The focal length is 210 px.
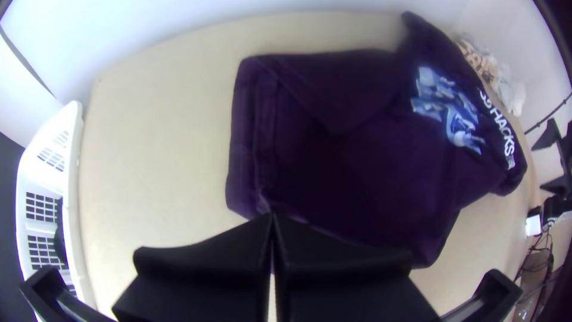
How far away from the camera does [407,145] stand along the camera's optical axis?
22.5 centimetres

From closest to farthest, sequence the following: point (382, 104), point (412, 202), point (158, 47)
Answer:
point (412, 202) < point (382, 104) < point (158, 47)

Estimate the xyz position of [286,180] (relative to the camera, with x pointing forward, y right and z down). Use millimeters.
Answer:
(212, 16, 16)

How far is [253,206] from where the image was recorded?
20.3cm

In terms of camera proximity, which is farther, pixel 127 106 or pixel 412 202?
pixel 127 106

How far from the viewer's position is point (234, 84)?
26.4cm

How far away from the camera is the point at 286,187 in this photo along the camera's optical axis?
0.686 ft

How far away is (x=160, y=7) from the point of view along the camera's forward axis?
0.366 metres

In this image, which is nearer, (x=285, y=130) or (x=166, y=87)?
(x=285, y=130)

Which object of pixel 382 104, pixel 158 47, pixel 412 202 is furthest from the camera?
pixel 158 47

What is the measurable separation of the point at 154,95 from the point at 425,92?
17.30 inches

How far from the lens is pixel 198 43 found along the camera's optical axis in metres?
0.299

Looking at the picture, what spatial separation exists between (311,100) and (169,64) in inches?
9.51

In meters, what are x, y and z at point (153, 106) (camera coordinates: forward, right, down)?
(0.256, -0.172, -0.085)

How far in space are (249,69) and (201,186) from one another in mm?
168

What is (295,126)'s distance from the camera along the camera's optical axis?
0.232 meters

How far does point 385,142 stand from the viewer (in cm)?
22.8

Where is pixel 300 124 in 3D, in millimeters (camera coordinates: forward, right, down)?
(233, 33, -47)

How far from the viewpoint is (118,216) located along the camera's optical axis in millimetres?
205

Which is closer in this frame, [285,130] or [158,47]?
[285,130]

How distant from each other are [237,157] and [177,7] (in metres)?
0.497

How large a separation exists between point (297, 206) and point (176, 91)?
229mm

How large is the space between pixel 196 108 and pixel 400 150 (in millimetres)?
271
